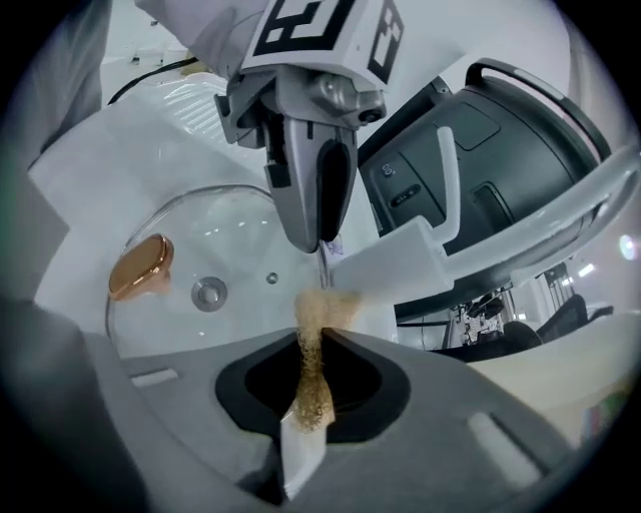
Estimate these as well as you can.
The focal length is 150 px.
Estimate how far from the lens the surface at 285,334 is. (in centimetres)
9.0
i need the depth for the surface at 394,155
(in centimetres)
39.8
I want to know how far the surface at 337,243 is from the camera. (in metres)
0.205
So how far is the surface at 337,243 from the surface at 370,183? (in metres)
0.356
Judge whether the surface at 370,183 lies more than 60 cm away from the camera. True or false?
false
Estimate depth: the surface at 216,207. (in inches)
10.0
